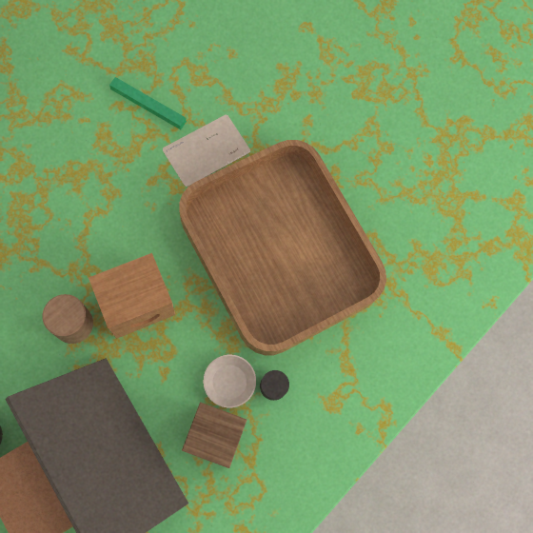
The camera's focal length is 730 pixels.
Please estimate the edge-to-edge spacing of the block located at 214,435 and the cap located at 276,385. about 0.032 meters
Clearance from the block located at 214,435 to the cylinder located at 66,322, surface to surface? about 0.138 meters
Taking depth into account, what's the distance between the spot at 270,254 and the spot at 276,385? about 0.145 meters
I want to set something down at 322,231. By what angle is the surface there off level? about 0 deg
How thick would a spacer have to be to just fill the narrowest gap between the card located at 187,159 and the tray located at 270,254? about 0.010 meters
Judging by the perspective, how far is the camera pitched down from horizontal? about 75 deg
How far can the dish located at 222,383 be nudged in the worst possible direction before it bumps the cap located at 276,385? about 0.005 meters
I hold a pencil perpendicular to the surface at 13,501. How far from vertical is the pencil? about 0 deg
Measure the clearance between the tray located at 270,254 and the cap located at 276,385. about 0.018 meters
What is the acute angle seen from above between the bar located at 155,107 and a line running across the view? about 31 deg
